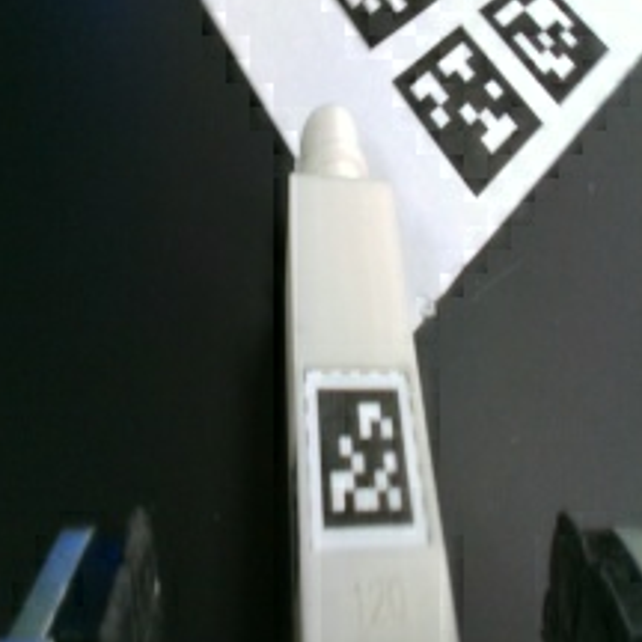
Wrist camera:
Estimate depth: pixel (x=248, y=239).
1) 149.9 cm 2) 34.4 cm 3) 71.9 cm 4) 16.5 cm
4) 16.5 cm

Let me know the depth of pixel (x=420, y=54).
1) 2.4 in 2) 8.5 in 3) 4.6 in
2) 8.5 in

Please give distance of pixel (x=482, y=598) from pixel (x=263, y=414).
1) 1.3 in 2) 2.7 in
2) 2.7 in

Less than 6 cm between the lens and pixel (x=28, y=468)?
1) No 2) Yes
1) No

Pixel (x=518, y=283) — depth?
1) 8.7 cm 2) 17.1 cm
2) 17.1 cm

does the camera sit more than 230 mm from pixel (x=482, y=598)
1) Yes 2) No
2) No

